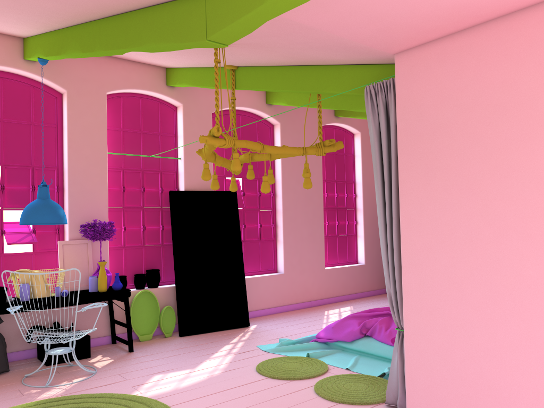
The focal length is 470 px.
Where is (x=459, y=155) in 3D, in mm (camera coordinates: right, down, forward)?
(1300, -370, 3260)

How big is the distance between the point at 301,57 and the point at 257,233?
4.65 meters

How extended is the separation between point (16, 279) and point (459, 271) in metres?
4.96

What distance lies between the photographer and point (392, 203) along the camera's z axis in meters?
3.72

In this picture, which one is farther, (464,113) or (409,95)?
(409,95)

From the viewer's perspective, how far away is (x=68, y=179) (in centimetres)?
641

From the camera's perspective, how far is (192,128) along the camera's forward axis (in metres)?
7.65

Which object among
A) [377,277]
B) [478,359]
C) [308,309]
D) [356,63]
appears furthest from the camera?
[377,277]

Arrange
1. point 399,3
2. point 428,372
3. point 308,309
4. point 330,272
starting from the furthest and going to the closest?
point 330,272 → point 308,309 → point 428,372 → point 399,3

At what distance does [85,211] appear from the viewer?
6.53m

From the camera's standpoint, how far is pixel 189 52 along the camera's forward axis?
207 inches

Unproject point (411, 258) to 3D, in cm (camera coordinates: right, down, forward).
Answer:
(105, 37, 356)

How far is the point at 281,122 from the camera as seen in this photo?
8.89m

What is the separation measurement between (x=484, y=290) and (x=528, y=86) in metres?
1.33

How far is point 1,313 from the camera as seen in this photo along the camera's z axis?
5.25 metres

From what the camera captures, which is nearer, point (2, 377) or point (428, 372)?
point (428, 372)

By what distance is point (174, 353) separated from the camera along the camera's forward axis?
19.9ft

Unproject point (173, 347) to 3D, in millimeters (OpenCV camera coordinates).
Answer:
(-1326, 1863, 6372)

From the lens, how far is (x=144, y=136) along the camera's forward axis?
7361 mm

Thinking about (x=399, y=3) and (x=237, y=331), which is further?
(x=237, y=331)

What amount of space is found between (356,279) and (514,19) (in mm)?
7560

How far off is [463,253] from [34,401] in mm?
3992

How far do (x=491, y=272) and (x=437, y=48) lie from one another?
5.32 feet
